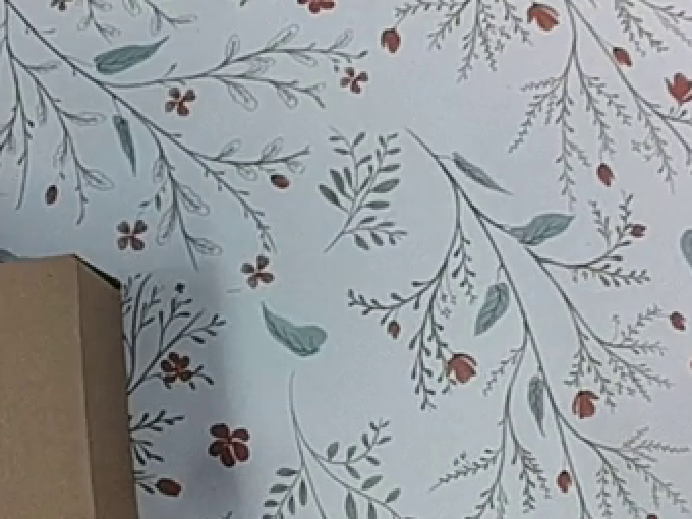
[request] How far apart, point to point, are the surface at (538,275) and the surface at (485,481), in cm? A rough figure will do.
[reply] 8
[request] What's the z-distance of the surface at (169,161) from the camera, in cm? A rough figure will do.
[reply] 28
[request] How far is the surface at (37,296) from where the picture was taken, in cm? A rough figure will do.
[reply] 21
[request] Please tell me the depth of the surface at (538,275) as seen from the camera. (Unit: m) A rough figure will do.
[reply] 0.28
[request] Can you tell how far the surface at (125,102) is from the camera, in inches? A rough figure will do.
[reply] 11
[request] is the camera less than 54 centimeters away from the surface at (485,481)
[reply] Yes
